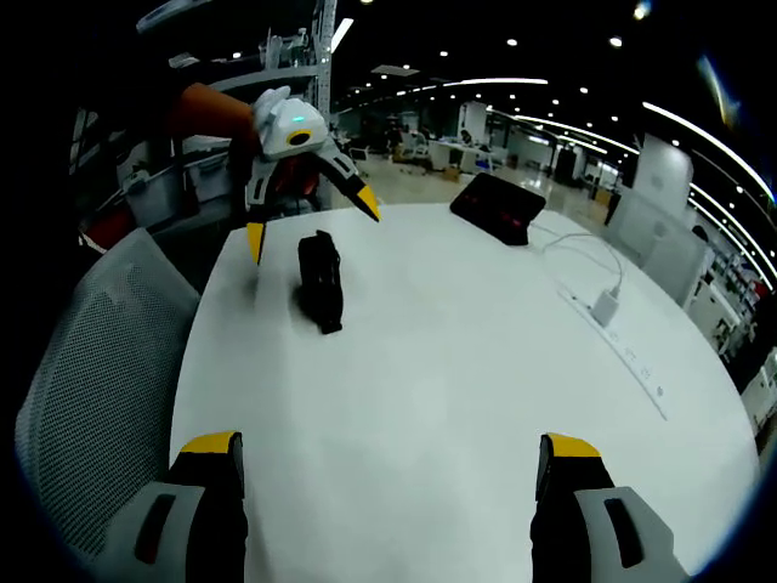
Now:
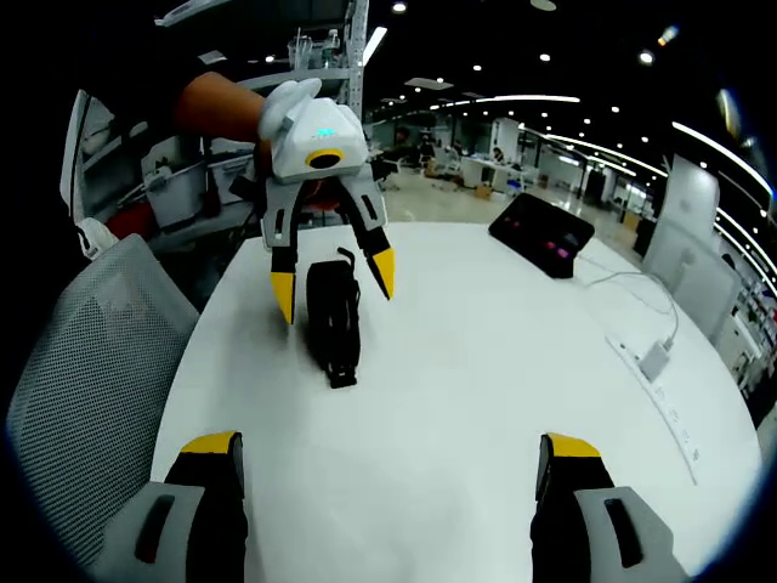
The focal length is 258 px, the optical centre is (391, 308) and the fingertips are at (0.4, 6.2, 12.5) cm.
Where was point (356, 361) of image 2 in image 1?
[341, 312]
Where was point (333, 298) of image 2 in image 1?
[320, 262]
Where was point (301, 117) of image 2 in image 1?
[282, 112]
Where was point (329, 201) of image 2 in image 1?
[305, 184]
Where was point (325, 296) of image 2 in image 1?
[314, 261]
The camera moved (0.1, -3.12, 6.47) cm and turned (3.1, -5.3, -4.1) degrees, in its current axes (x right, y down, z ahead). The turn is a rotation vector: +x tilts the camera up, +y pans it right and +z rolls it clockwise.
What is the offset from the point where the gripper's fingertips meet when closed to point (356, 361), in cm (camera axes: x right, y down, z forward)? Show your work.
In image 1: (341, 312)
Lens distortion: small
With the camera's turn undone = (341, 312) rotated by (-3.1, 5.3, 4.1) degrees = (365, 323)
Parallax in y = 323 - 361 = -38 px
Pixels from centre = 323 - 308 = 15 px
Depth = (focal length * move down - pixels from centre * move ahead) / parallax = (258 * (-3.12) - 15 * 6.47) / (-38) = (-804.96 - 97.05) / (-38) = -902.01 / (-38) = 23.7 cm
Right of the camera = (x - centre x) * depth / focal length = (356 - 391) * 23.7 / 258 = -3.2 cm
Down from the camera = (y - centre y) * depth / focal length = (361 - 308) * 23.7 / 258 = 4.9 cm
Offset = (right, down, depth) - fingertips = (-3.2, 4.9, 23.7) - (0.4, 6.2, 12.5) = (-3.6, -1.3, 11.2) cm
If I closed now, would that point be between the fingertips? no
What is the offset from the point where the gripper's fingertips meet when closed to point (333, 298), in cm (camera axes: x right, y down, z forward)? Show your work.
In image 1: (320, 262)
Lens distortion: too large to triangulate
Depth: about 22.1 cm
Right of the camera = (x - centre x) * depth / focal length = (333 - 391) * 22.1 / 258 = -5.0 cm
Down from the camera = (y - centre y) * depth / focal length = (298 - 308) * 22.1 / 258 = -0.9 cm
Offset = (right, down, depth) - fingertips = (-5.0, -0.9, 22.1) - (0.4, 6.2, 12.5) = (-5.4, -7.1, 9.6) cm
If I closed now, would that point be between the fingertips? no
